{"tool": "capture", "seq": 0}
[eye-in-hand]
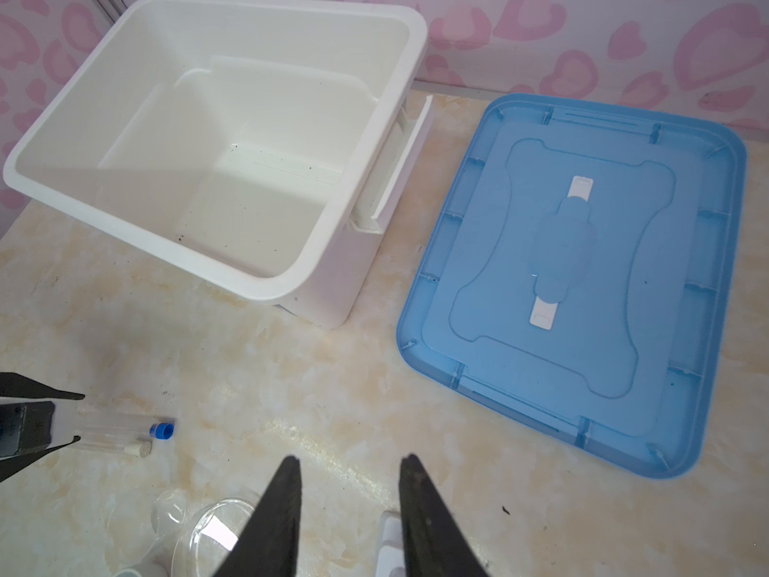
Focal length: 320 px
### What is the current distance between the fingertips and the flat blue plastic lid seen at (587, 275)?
~12.7 in

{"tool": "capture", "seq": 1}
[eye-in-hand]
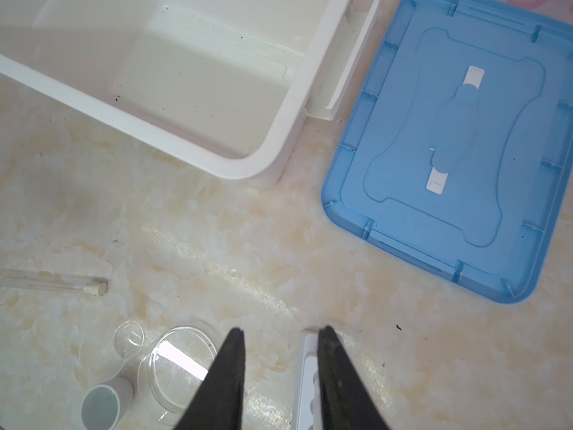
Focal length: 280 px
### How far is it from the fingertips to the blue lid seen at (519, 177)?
~14.4 in

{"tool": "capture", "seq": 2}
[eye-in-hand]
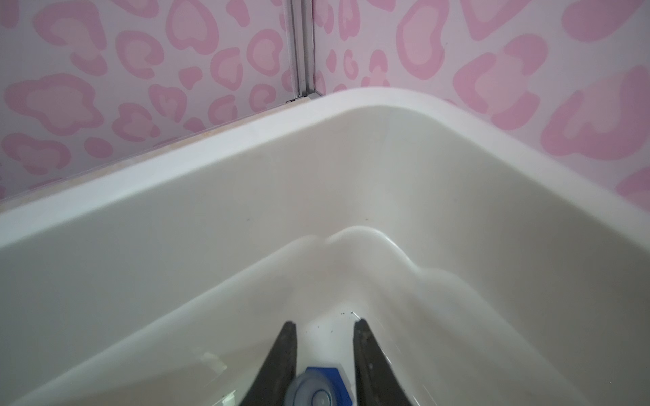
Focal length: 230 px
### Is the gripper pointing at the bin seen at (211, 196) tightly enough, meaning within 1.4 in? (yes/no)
no

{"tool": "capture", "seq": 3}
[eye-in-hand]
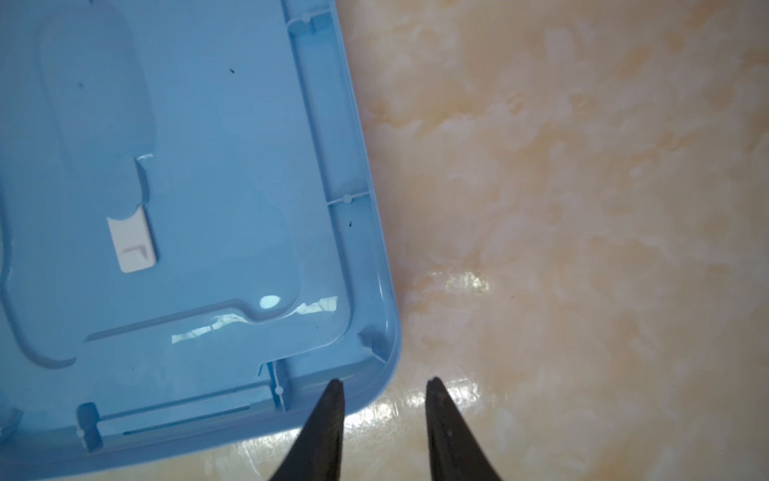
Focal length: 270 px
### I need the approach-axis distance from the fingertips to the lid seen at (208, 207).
~2.5 in

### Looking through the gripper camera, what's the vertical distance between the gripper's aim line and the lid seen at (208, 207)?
1.7 in up

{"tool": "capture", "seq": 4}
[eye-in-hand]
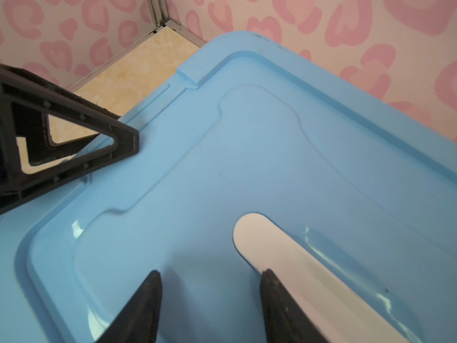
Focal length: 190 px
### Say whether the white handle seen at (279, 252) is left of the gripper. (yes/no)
no

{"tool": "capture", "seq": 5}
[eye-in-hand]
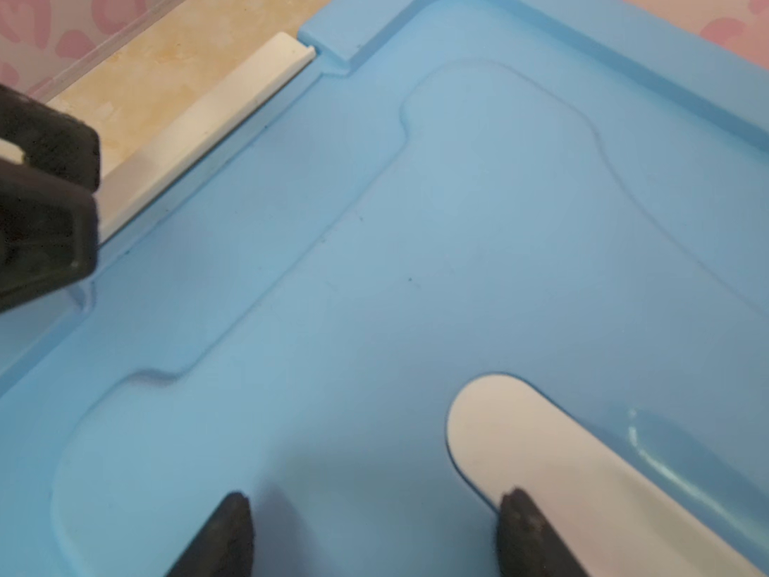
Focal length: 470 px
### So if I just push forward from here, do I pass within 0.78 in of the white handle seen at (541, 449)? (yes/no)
no

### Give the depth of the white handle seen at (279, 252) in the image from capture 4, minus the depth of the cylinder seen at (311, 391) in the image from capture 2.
-2.4 in

